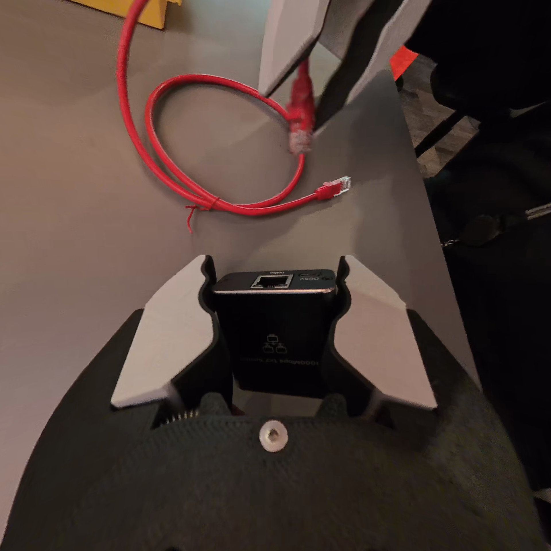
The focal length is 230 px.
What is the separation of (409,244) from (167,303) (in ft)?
0.794

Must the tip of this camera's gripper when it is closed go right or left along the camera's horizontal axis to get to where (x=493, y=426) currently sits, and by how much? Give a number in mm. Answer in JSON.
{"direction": "right", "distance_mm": 50}

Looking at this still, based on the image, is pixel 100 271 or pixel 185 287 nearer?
pixel 185 287

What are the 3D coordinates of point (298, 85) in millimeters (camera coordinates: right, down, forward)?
(11, -92, 113)

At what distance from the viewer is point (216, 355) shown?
0.234 ft

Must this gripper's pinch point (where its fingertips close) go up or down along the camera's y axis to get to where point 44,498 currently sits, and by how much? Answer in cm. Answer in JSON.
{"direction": "down", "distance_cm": 5.3}

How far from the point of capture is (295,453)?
0.152 feet

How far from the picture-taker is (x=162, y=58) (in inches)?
8.55

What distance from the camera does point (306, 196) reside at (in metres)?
0.208

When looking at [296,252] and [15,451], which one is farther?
[296,252]

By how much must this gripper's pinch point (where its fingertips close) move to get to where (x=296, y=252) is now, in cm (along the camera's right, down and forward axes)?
(1.8, -0.9, 5.7)

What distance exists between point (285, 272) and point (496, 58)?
1.026 feet

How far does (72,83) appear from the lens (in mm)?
184

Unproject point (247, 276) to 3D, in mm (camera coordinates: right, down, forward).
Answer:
(-13, 0, 105)

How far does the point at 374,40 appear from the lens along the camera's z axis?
103 mm

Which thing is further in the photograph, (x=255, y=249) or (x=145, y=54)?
(x=145, y=54)

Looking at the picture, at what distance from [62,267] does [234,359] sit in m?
0.128

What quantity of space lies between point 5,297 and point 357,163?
1.007ft

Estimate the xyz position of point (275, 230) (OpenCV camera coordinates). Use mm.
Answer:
(0, -39, 200)

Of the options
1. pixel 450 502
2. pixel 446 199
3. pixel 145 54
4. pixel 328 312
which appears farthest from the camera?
pixel 446 199

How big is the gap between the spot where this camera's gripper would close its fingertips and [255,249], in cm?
5.1

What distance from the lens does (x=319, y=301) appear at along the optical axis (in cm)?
8.6

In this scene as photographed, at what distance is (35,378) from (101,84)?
0.224m

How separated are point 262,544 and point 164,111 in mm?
265

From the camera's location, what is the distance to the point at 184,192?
0.172 metres

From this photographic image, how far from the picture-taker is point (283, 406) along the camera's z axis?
6.31 inches

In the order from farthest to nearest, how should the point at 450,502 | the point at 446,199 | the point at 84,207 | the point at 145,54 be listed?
1. the point at 446,199
2. the point at 145,54
3. the point at 84,207
4. the point at 450,502
